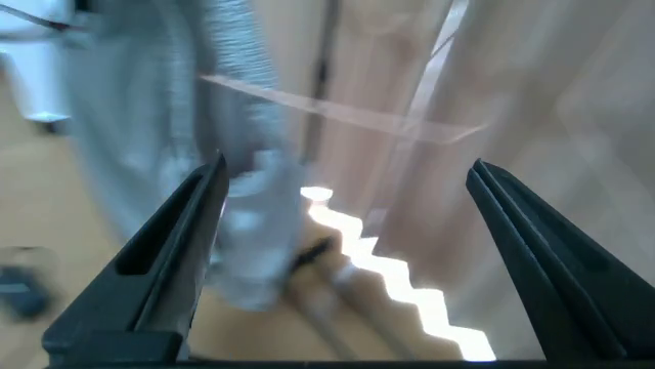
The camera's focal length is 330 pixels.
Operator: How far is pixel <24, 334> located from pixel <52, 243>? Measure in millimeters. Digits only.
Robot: 340
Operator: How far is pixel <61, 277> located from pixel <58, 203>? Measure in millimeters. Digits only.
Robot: 340
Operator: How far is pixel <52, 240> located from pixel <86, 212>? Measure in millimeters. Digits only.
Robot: 140
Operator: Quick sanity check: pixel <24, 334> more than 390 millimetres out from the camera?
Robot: yes
